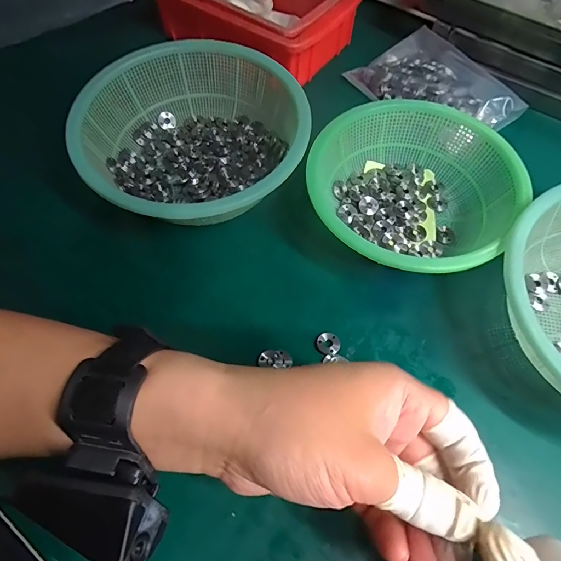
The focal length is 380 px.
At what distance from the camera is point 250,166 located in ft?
1.11

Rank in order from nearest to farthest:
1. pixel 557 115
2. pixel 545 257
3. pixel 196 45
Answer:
pixel 545 257, pixel 196 45, pixel 557 115

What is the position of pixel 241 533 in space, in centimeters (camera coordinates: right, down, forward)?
(-2.3, 15.0, 22.7)

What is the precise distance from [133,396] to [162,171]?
23.9cm

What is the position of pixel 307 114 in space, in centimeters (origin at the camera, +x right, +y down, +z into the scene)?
(2.2, -13.3, 30.6)

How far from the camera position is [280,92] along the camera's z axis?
33.4 cm

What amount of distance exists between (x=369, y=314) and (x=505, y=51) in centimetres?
33.5

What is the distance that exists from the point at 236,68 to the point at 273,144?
0.08 m

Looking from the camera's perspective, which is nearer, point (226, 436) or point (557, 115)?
point (226, 436)

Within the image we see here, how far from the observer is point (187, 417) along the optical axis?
0.542 ft

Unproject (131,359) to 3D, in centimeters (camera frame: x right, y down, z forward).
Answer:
(-7.1, 3.8, 18.3)

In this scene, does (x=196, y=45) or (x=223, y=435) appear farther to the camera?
(x=196, y=45)

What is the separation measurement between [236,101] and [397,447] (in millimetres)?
333

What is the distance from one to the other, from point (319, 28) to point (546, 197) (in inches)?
10.12

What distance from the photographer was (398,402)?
18.2cm

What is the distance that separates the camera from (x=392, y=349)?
0.926ft

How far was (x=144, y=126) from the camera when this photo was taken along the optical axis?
368mm

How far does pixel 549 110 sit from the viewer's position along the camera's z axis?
41.9cm

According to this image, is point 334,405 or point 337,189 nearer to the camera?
point 334,405

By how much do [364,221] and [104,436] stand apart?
248 mm

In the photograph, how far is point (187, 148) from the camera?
1.190 ft

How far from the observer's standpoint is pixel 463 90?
0.40 metres

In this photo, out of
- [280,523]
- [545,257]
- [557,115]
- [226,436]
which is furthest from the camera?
[557,115]
